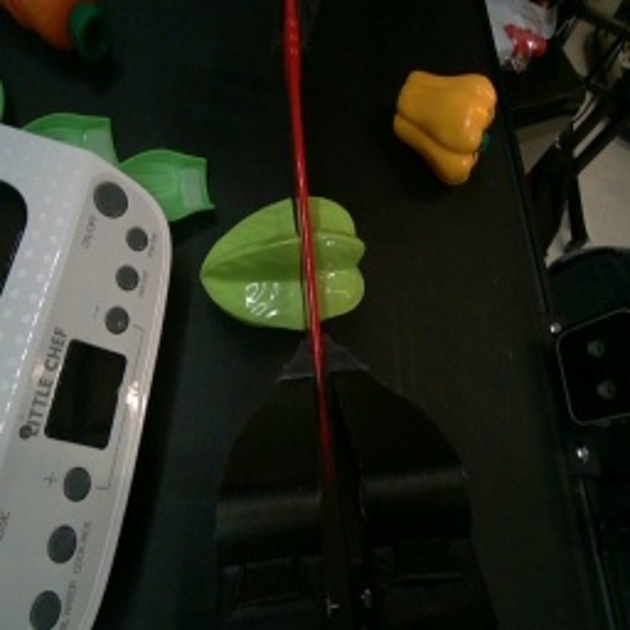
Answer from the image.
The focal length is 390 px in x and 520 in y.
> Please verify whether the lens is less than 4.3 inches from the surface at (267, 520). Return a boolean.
true
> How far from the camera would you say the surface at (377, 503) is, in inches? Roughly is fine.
3 inches
